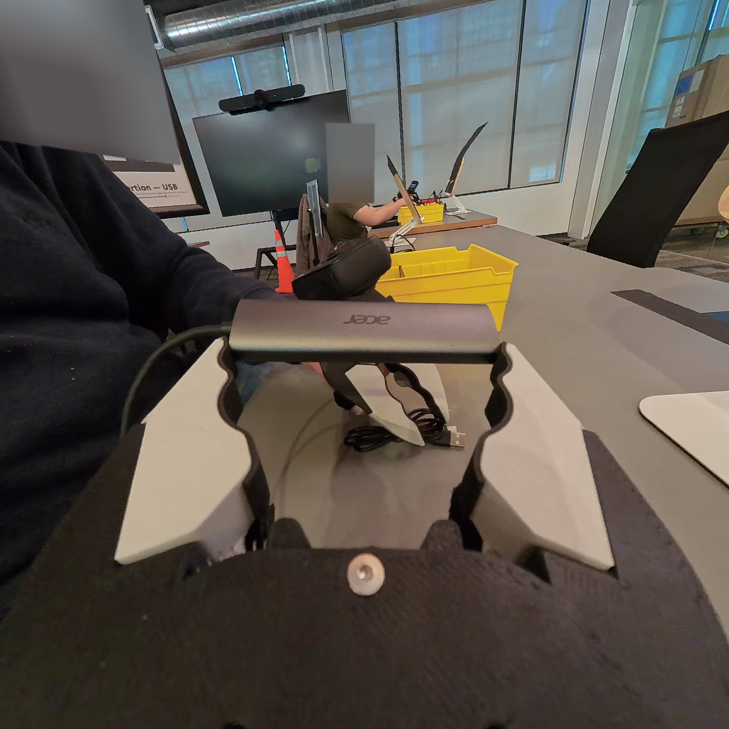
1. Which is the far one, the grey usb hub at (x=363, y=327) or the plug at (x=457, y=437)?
the plug
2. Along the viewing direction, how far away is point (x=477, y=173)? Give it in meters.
4.503m
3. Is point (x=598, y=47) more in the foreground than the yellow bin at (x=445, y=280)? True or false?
false
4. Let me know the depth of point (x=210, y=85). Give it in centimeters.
420.2cm
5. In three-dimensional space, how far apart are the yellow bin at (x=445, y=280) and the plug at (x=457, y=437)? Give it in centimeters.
23.6cm
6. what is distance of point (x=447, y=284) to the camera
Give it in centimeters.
42.3cm
